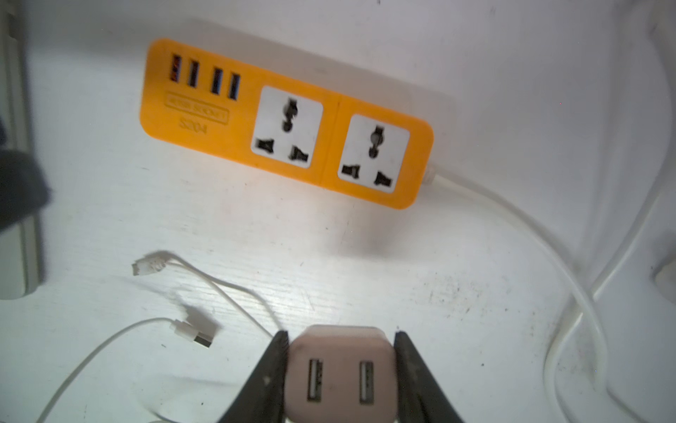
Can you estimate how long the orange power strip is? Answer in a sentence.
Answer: The actual length of the orange power strip is close to 16.0 cm.
